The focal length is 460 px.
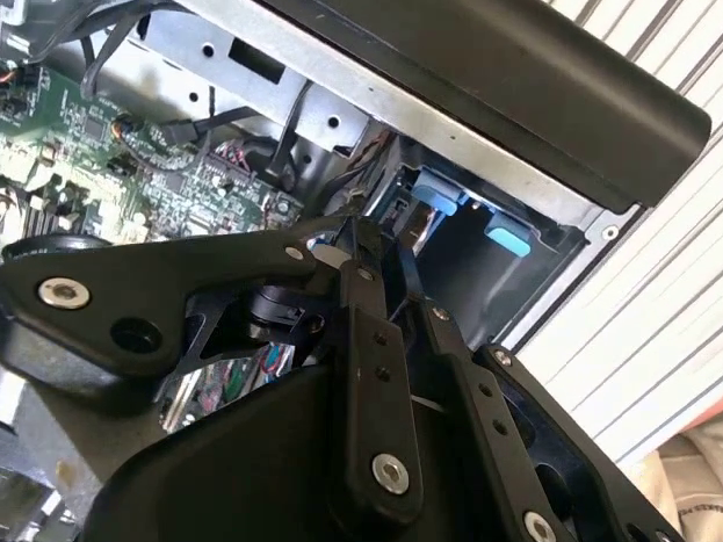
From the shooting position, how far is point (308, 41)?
128mm

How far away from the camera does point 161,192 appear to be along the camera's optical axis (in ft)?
1.023

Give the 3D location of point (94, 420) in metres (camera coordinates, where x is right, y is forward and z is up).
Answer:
(-0.037, 0.063, -0.021)

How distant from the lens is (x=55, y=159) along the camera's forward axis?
306 mm

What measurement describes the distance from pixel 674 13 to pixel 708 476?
53.2 centimetres

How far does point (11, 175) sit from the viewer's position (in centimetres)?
31.2

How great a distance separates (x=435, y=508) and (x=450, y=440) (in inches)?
0.67

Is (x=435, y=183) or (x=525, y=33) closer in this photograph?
(x=525, y=33)

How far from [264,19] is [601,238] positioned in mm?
124

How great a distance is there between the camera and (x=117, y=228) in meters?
0.327

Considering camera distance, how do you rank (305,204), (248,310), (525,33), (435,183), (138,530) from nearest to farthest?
1. (138,530)
2. (248,310)
3. (525,33)
4. (435,183)
5. (305,204)

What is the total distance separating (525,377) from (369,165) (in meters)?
0.134

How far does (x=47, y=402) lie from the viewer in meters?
0.062

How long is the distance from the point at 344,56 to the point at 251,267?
0.071 m

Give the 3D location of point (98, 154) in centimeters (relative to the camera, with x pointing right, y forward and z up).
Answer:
(-17.5, 30.3, 7.7)

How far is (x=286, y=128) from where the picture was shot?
0.667 feet

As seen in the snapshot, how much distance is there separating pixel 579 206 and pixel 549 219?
0.016m

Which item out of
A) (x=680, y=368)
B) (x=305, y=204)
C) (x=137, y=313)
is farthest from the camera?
(x=680, y=368)

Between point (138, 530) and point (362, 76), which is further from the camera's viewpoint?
point (362, 76)

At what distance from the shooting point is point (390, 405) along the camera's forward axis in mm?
76

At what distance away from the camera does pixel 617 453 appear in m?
0.430

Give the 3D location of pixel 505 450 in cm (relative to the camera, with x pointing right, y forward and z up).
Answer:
(2.4, 7.7, -3.0)

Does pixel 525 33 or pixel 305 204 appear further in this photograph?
pixel 305 204
